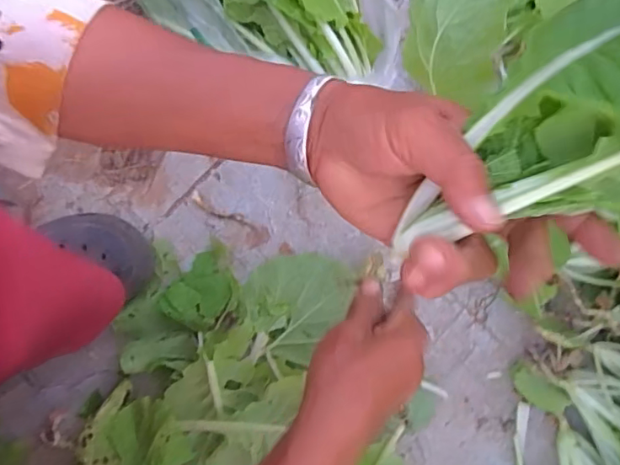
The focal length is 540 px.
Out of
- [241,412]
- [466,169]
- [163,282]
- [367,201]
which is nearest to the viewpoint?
[466,169]

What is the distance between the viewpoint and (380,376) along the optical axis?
323 millimetres

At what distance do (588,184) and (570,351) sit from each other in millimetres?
333

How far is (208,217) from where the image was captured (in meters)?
0.564

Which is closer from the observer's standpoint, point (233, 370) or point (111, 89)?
point (111, 89)

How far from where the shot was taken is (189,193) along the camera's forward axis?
572mm

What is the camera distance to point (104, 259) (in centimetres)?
51.0

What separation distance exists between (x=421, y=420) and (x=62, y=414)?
1.087 feet

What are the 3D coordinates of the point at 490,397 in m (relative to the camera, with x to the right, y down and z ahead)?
(0.174, 0.155, 0.512)

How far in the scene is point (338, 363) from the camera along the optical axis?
330 mm

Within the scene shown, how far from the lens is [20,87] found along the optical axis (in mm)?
301

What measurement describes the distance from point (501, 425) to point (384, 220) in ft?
1.079

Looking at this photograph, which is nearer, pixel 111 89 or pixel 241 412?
pixel 111 89

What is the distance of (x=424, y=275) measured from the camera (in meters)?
0.236

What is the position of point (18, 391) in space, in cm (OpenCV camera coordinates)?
(-26.9, 14.6, 55.4)

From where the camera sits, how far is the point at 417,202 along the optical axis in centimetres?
25.2

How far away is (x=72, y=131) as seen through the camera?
326mm

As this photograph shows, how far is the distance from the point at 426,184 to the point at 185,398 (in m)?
0.343

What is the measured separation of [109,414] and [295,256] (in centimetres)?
21.4

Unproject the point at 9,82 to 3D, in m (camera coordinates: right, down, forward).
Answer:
(-0.156, -0.080, 0.300)

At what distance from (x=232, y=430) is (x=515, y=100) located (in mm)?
378

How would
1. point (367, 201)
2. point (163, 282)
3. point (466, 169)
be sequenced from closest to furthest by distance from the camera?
1. point (466, 169)
2. point (367, 201)
3. point (163, 282)
